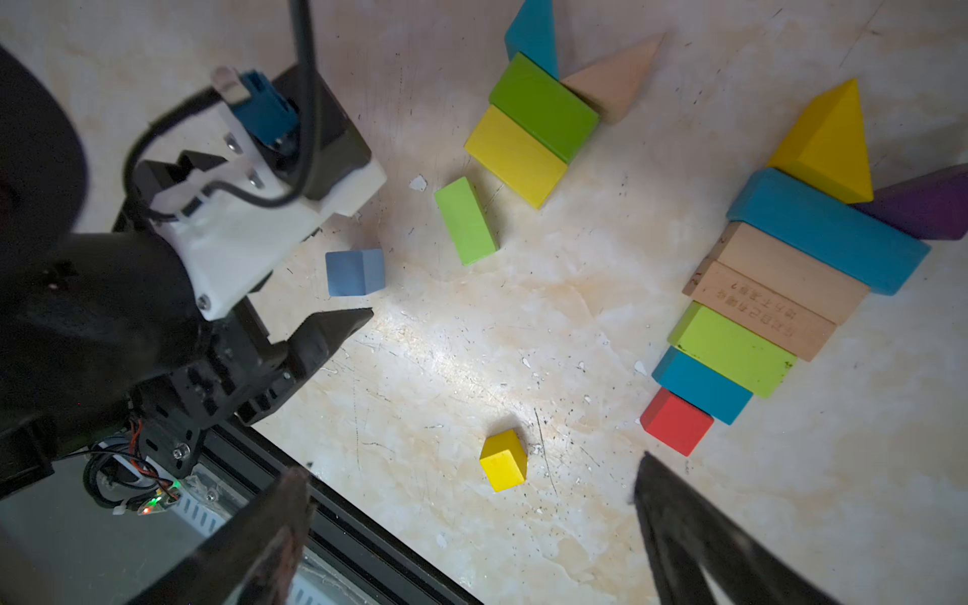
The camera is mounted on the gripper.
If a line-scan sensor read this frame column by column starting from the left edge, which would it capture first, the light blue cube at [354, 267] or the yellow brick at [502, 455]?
the light blue cube
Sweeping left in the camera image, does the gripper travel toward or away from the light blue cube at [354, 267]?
toward
